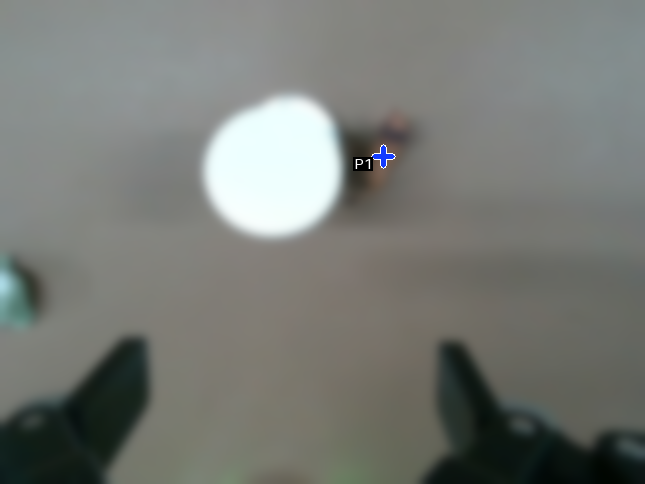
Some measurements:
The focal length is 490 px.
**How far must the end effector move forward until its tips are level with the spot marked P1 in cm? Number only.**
41.8

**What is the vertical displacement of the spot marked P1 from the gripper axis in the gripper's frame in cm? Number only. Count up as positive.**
5.8

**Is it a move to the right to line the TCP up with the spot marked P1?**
yes

